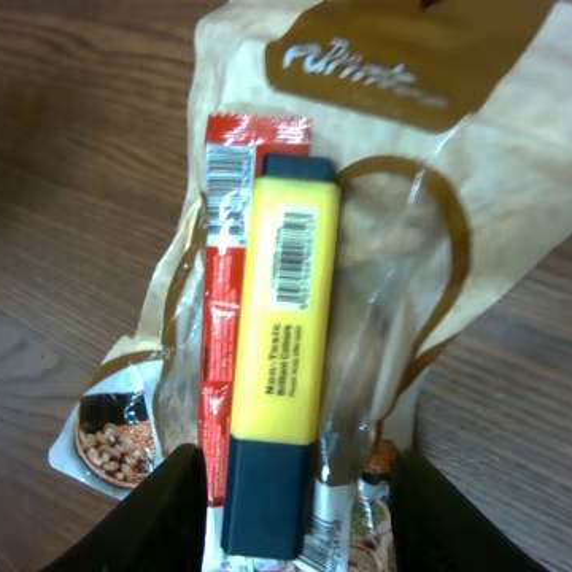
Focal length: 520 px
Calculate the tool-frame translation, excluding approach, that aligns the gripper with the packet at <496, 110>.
The sideways and vertical offset from the gripper's axis to the packet at <496, 110> is 2.0in to the right and 2.2in up.

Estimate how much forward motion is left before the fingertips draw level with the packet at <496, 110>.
The forward offset of the packet at <496, 110> from the gripper's fingertips along the tool axis is 2.8in.

